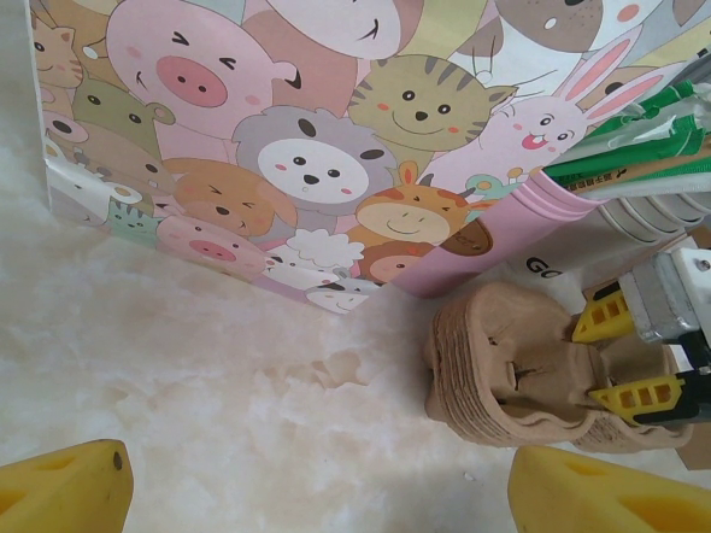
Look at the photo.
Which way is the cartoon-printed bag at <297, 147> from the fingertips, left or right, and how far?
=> 1.0 cm left
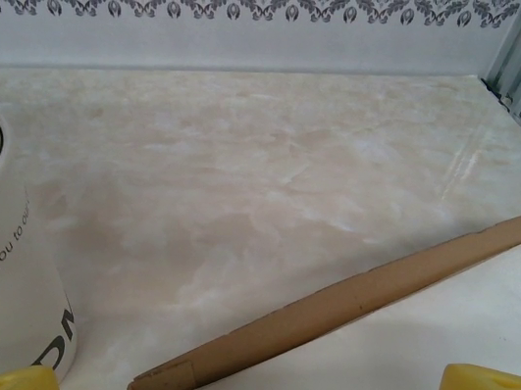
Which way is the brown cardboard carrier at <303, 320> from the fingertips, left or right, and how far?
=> 2.1 cm right
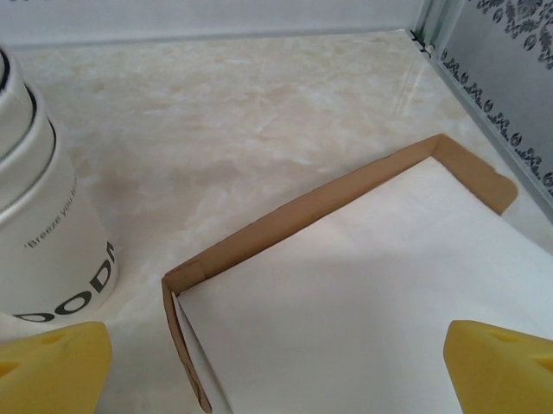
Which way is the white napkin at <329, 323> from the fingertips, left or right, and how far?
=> 2.6 cm right
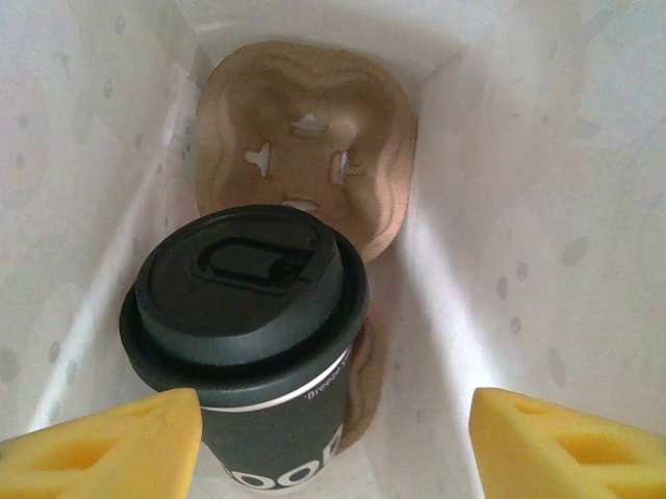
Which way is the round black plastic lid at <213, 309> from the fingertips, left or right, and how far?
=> 3.8 cm left
